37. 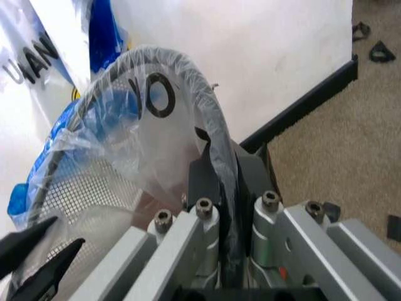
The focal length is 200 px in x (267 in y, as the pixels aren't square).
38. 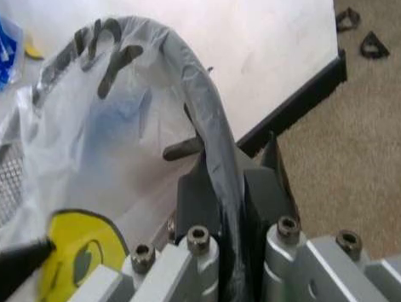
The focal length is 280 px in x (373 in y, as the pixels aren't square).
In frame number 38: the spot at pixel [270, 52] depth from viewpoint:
0.49 m.
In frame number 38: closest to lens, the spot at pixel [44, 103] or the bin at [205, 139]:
The bin at [205, 139].
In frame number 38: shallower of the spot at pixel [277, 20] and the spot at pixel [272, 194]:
The spot at pixel [272, 194].
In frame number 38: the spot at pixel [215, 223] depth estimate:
0.09 m.
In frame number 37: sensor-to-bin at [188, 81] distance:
0.12 m.
